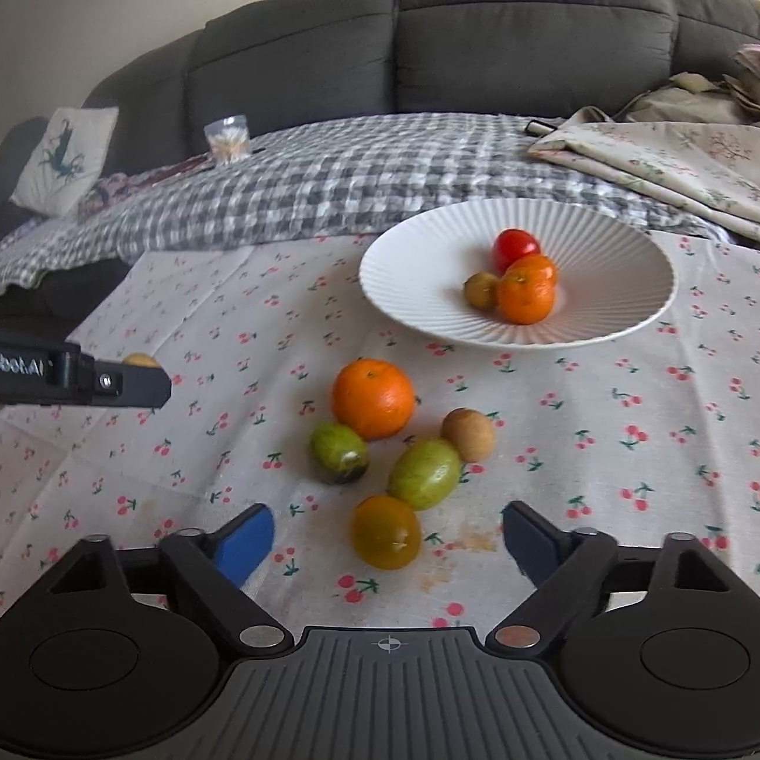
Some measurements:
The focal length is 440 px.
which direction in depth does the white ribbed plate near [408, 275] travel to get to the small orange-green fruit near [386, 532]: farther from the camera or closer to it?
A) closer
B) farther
A)

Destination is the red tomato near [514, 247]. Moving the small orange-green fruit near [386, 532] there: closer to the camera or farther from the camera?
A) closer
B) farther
B)

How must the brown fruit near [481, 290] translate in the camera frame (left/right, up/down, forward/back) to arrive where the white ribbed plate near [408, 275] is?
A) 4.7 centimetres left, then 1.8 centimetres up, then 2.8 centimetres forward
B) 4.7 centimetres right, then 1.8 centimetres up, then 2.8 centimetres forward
A)

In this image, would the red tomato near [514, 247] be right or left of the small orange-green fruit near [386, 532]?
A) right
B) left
A)

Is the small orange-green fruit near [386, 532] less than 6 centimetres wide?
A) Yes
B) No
A)

